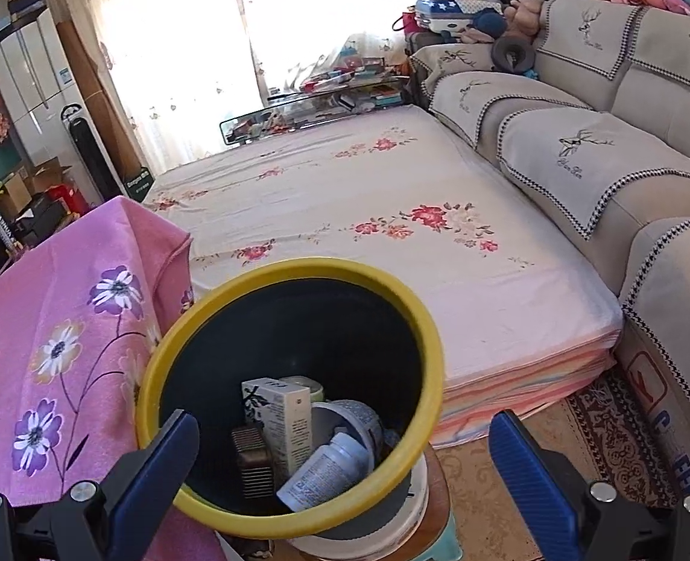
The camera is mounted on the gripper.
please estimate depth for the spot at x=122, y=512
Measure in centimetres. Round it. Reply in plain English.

Looks like 6 cm.

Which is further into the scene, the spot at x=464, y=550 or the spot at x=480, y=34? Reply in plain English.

Looks like the spot at x=480, y=34.

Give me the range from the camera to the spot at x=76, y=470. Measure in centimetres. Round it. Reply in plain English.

Close to 16 cm.

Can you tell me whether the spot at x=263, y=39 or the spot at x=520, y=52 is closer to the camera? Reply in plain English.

Looks like the spot at x=520, y=52.

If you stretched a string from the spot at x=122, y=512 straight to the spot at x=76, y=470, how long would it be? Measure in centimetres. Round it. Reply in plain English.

The distance is about 17 cm.

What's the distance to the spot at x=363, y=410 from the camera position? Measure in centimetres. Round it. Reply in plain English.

It's about 33 cm away.

